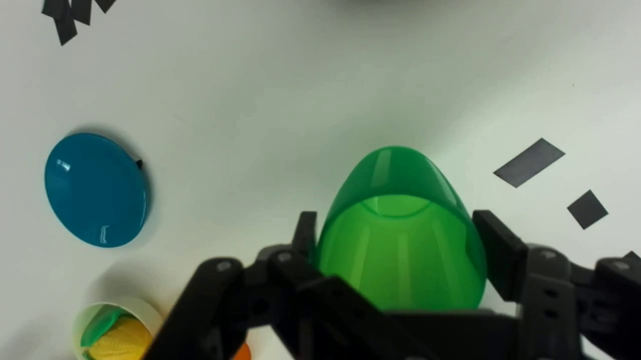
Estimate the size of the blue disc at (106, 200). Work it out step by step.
Real size ≈ 9.7 cm
Opposite edges: (54, 148), (139, 232)
Size in pixels = √((139 - 54)² + (232 - 148)²) = 120 px
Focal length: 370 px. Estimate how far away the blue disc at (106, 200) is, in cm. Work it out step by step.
Depth = focal length × real size / size in pixels = 370 × 9.7 / 120 = 29.9 cm
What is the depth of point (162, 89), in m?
0.28
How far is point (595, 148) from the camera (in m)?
0.23
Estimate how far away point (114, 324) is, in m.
0.28
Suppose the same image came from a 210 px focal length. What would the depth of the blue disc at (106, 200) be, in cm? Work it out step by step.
Depth = focal length × real size / size in pixels = 210 × 9.7 / 120 = 17.0 cm
